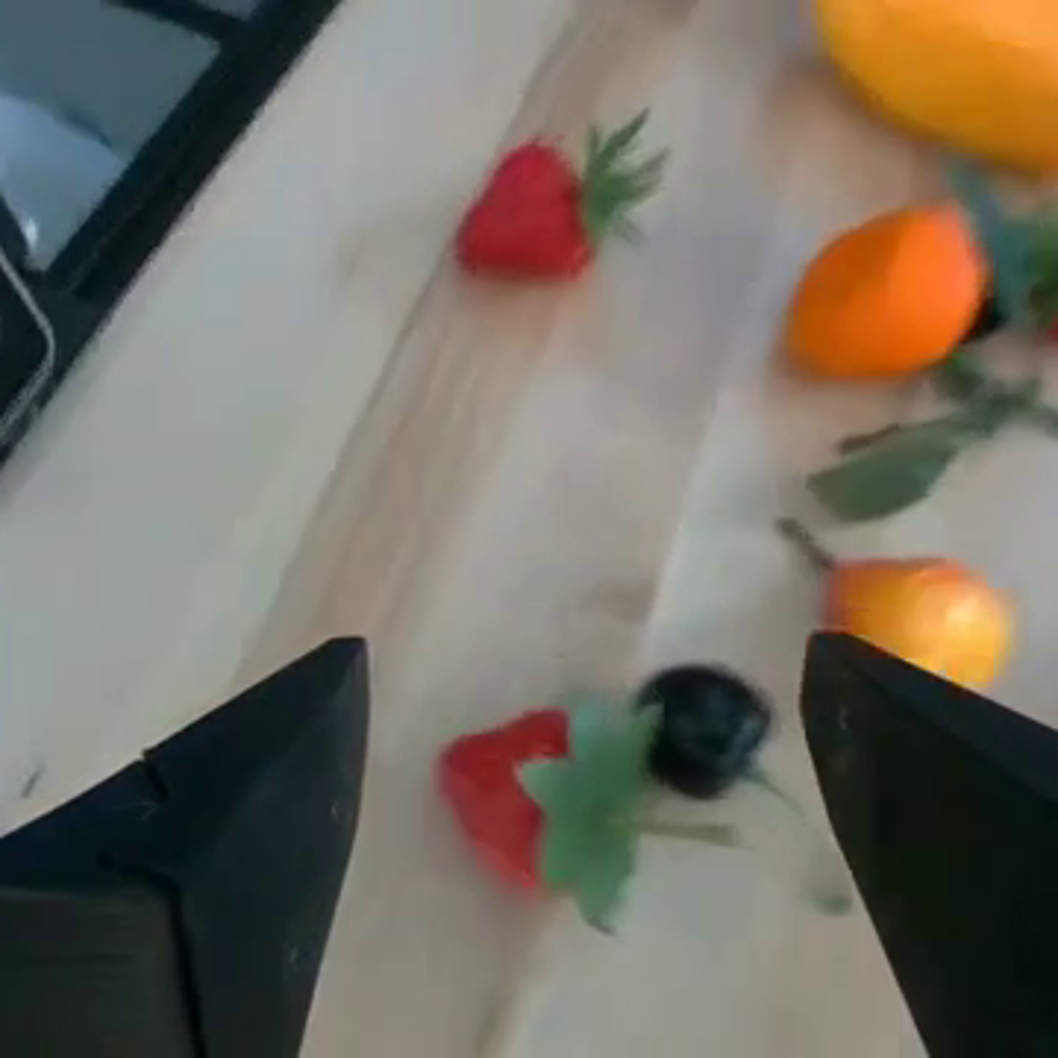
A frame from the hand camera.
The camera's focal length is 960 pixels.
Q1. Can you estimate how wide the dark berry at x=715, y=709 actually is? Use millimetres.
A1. 24 mm

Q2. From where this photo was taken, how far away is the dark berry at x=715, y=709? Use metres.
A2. 0.174 m

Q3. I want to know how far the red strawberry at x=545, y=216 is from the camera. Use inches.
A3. 8.7 in

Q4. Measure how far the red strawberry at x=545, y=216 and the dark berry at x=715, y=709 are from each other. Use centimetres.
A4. 11.8 cm

